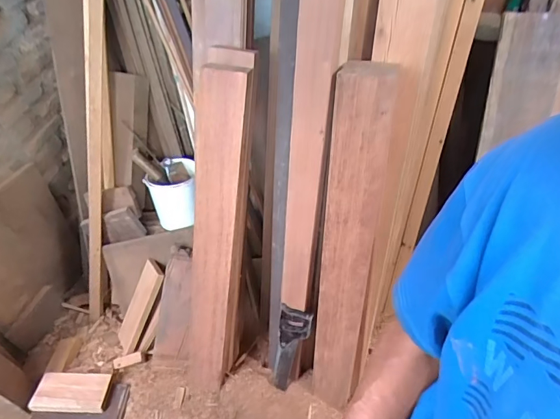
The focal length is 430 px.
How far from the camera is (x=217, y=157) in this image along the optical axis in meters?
0.962

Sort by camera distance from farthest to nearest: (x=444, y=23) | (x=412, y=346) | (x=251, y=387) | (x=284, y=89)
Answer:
(x=251, y=387), (x=444, y=23), (x=284, y=89), (x=412, y=346)

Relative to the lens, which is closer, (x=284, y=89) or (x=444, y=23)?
(x=284, y=89)

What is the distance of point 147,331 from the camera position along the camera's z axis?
4.797 ft

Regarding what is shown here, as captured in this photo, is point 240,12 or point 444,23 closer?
point 240,12

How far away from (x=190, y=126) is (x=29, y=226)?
2.006ft

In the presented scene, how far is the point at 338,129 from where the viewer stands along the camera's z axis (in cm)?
81.8

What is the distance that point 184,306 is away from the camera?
1.382 meters

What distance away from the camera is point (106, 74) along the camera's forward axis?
3.857 feet

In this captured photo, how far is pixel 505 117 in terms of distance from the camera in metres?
1.105

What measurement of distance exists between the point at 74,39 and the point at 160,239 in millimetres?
635

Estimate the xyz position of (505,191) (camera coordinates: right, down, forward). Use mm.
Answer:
(121, -10, 231)

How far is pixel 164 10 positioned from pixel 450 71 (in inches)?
28.51

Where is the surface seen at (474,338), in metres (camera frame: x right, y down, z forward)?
(0.126, 0.084, 0.282)

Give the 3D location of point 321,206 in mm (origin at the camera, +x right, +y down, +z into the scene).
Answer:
(95, -7, 986)

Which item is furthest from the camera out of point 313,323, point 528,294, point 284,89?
point 313,323

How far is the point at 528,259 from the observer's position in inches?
8.86

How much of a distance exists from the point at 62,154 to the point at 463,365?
1520 millimetres

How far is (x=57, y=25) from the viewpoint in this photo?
1135 millimetres

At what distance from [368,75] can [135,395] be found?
1.106 meters

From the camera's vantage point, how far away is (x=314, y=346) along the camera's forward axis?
1.172 m

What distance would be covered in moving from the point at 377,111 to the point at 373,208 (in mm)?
204

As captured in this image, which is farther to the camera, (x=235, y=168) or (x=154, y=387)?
(x=154, y=387)
